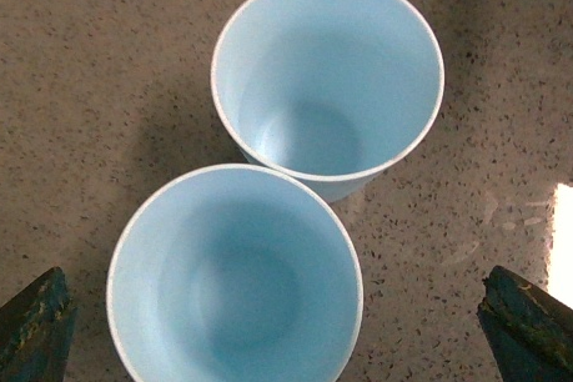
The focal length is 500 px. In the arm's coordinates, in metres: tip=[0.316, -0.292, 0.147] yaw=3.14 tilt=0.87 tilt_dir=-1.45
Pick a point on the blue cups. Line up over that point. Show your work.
Blue cups: at (236, 293)
Going straight down, the gripper lands at: (277, 311)
Error right in the image ≈ -0.018 m
Error up in the image ≈ 0.008 m
Image right, in the arm's axes = (cos(yaw), sin(yaw)) = (cos(3.14), sin(3.14)) = (-1.000, 0.002)
Image up, in the arm's axes = (-sin(yaw), cos(yaw)) = (-0.002, -1.000)
Move = error right × image right + error up × image up = -0.018 × (-1.000, 0.002) + 0.008 × (-0.002, -1.000) = (0.018, -0.008) m
New position = tip + move = (0.316, -0.292) + (0.018, -0.008) = (0.334, -0.300) m
Length of the move = √(0.018² + (-0.008)²) = 0.01970 m
Lined up already (within 0.02 m)? 0.01970 < 0.02, so yes
